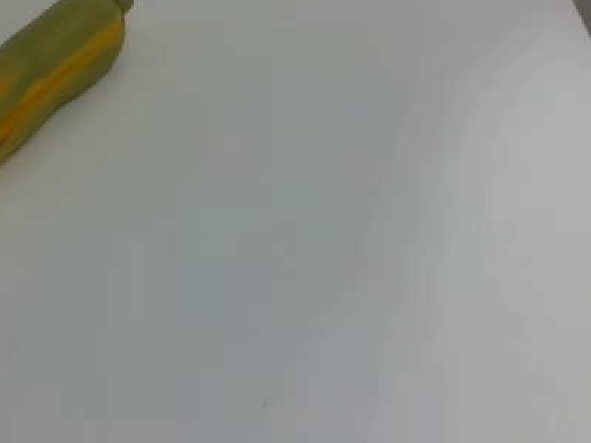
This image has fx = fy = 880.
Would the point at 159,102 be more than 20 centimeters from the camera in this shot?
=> Yes.
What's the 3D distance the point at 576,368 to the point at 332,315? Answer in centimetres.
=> 11.9
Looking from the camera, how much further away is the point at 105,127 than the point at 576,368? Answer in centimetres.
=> 9.1
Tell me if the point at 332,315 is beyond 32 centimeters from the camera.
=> Yes.
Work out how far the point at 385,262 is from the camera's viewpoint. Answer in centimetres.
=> 46.8
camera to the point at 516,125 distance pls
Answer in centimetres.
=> 53.4
